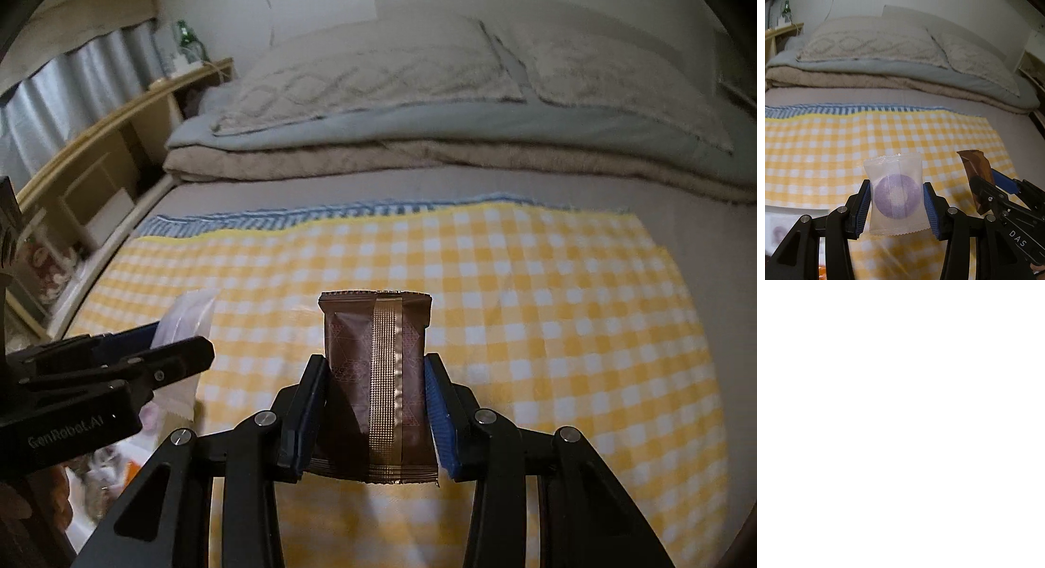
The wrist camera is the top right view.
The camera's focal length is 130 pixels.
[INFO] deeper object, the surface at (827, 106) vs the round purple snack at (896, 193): the surface at (827, 106)
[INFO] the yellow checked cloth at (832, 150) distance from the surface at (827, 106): 14.7 centimeters
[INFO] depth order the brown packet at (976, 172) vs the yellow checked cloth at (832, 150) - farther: the yellow checked cloth
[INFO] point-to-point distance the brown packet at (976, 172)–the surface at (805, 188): 25.6 centimeters
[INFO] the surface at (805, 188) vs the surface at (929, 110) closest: the surface at (805, 188)
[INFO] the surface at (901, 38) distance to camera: 43.4 centimeters
